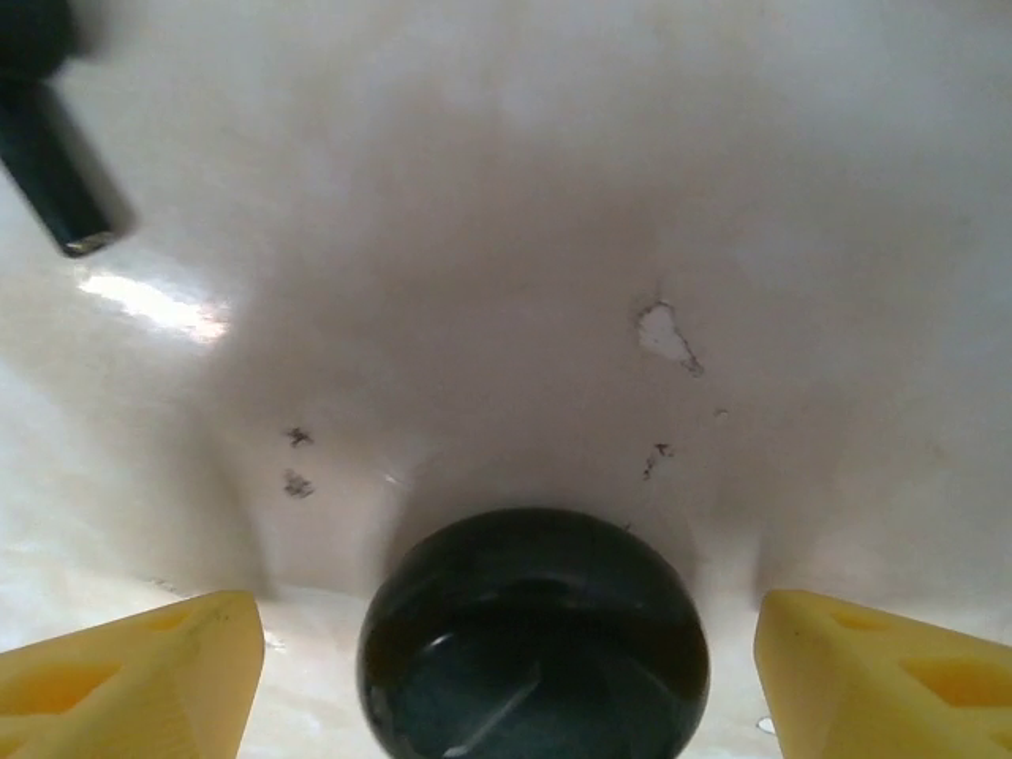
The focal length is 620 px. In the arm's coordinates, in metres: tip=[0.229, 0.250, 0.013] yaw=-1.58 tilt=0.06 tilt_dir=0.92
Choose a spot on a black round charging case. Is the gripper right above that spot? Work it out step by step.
Black round charging case: pixel (532, 634)
Spot straight below the gripper: (510, 621)
Error right in the picture ≈ 0.004 m
Error up in the picture ≈ 0.011 m, after correcting for the viewing angle (in raw pixels, the point is below the landing spot)
Picture right, in the arm's axes = (cos(yaw), sin(yaw)) = (cos(-1.58), sin(-1.58)) = (-0.009, -1.000)
Picture up, in the arm's axes = (-sin(yaw), cos(yaw)) = (1.000, -0.009)
Move = error right · picture right + error up · picture up = 0.004 · (-0.009, -1.000) + 0.011 · (1.000, -0.009) = (0.011, -0.004) m
Goal = tip + move = (0.229, 0.250) + (0.011, -0.004) = (0.240, 0.246) m
Distance to move = √(0.011² + (-0.004)²) = 0.012 m
Lined up (within 0.02 m)? 0.012 < 0.02, so yes
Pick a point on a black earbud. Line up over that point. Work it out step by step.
Black earbud: pixel (60, 179)
Spot straight below the gripper: (510, 621)
Error right in the picture ≈ -0.051 m
Error up in the picture ≈ 0.064 m
Picture right, in the arm's axes = (cos(yaw), sin(yaw)) = (cos(-1.58), sin(-1.58)) = (-0.009, -1.000)
Picture up, in the arm's axes = (-sin(yaw), cos(yaw)) = (1.000, -0.009)
Move = error right · picture right + error up · picture up = -0.051 · (-0.009, -1.000) + 0.064 · (1.000, -0.009) = (0.064, 0.050) m
Goal = tip + move = (0.229, 0.250) + (0.064, 0.050) = (0.293, 0.300) m
Distance to move = √(0.064² + 0.050²) = 0.081 m
Already lined up (within 0.02 m)? 0.081 ≥ 0.02, so no
